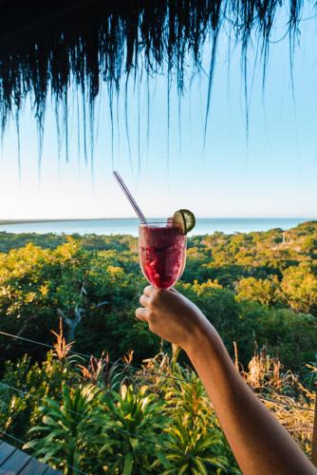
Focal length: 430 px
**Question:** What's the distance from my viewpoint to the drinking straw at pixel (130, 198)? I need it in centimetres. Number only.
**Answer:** 73.8

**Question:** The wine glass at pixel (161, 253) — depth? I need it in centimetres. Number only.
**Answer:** 65.6

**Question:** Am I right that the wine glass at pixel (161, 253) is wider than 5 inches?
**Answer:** nope

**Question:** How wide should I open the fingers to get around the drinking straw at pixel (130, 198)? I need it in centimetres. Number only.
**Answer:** 0.8

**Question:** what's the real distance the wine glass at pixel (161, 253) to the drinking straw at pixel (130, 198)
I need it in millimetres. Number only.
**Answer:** 134

